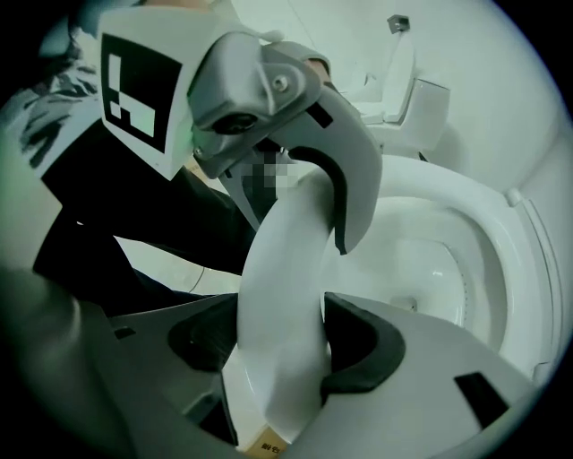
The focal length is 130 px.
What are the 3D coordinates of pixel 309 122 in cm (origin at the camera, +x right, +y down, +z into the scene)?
(1.4, -6.1, 6.6)

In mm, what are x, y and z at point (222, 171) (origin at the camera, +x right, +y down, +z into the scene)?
(-55, -50, 109)

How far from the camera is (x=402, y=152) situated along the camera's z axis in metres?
0.47

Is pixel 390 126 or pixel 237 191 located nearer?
pixel 237 191

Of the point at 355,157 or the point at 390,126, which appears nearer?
the point at 355,157

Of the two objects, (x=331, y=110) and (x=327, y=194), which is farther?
(x=327, y=194)

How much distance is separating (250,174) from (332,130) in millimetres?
71

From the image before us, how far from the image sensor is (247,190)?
0.385 ft

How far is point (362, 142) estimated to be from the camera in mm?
64

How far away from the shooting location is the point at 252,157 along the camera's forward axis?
3.86 inches

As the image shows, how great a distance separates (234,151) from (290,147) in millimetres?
47

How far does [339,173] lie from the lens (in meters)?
0.08

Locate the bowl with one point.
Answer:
(430, 260)

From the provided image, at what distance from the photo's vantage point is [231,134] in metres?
0.07

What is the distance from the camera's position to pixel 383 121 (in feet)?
1.40

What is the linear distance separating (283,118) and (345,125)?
0.04 m

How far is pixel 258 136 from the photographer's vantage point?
0.08 metres

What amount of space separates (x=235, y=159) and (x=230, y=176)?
0.02 meters
